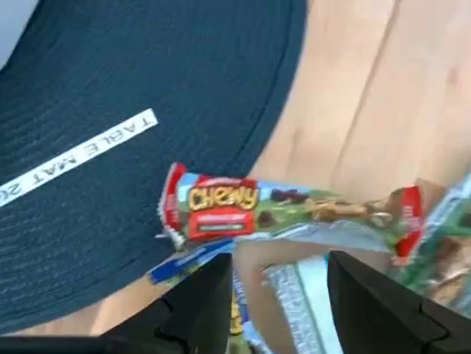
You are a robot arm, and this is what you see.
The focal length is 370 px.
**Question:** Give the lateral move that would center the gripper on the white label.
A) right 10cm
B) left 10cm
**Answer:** B

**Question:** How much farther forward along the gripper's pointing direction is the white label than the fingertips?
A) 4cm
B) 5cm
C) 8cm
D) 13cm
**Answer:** C

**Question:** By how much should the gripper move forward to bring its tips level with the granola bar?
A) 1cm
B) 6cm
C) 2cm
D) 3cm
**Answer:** B

